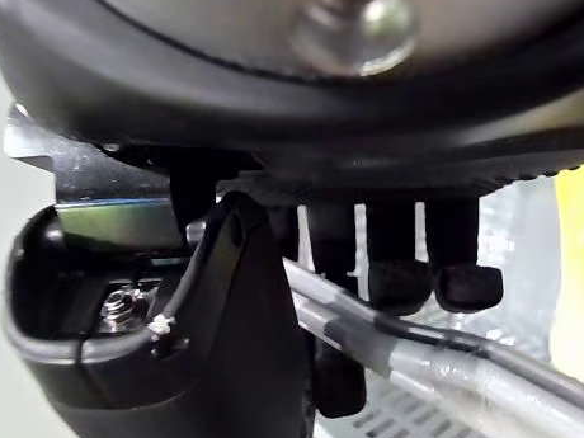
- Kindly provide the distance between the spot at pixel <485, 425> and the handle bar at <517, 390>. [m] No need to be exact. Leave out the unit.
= 0.01
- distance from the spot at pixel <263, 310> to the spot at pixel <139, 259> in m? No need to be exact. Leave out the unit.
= 0.02
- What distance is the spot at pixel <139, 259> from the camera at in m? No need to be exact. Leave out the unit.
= 0.07
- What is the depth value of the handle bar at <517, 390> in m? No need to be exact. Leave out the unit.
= 0.06
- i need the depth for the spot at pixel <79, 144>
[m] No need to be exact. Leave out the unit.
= 0.06
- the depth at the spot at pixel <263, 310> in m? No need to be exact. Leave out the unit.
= 0.07
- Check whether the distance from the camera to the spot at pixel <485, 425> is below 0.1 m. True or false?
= true
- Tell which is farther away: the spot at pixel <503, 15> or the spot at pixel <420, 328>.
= spot at pixel <420, 328>
